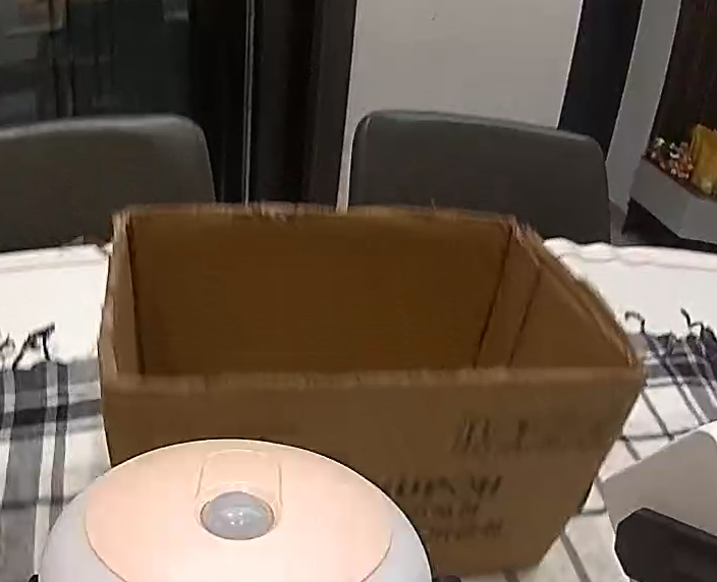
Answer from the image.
Let me know the depth of the block seen at x=703, y=520. (in millimeters) Just the number.
130
Estimate the distance between the camera and the open cardboard box seen at x=362, y=388. (in millimeters) Just the number.
222
Estimate the distance between the camera and the surface at x=269, y=224. (in millimeters) Just the number.
338
